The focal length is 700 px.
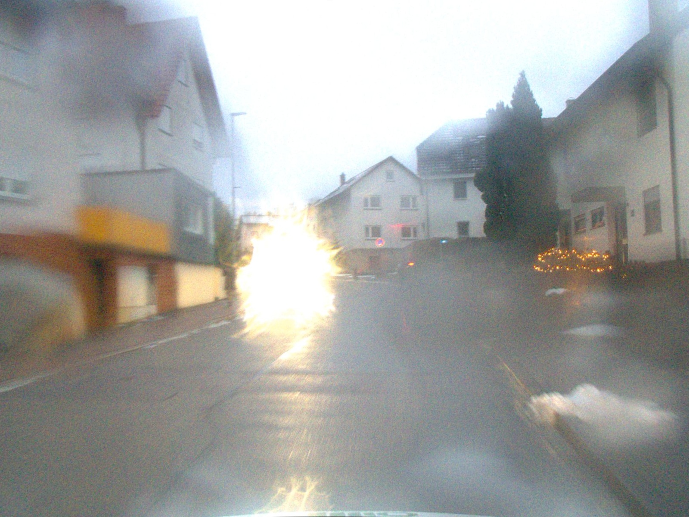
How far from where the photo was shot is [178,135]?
110ft

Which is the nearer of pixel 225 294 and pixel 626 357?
pixel 626 357

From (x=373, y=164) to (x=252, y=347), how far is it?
60.1m

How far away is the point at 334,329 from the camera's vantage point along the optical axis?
611 inches

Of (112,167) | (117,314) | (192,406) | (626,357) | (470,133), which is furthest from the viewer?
(470,133)

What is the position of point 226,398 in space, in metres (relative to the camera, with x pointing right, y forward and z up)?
(-1.36, 7.98, -1.53)

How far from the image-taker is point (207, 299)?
2590 centimetres

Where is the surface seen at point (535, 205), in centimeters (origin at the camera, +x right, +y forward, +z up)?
(701, 2567, 185)

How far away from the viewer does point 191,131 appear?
3507 centimetres

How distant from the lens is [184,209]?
23.8m

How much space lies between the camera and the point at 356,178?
7068 centimetres

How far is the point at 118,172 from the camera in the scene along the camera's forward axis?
23293mm

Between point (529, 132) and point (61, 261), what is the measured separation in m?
16.8

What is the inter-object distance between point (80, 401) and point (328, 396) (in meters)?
2.80

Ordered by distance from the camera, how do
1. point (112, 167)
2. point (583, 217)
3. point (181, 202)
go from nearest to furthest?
point (181, 202)
point (583, 217)
point (112, 167)

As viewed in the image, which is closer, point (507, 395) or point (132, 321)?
point (507, 395)

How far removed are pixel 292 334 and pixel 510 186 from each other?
1435 centimetres

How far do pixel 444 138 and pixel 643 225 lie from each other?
3008 centimetres

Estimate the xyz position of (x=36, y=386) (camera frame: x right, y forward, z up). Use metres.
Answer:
(-3.99, 8.91, -1.58)

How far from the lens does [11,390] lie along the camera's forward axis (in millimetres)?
8507

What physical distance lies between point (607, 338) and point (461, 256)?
30871mm

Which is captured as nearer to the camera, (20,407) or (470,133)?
(20,407)

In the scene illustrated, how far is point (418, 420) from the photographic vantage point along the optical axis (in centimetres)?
666
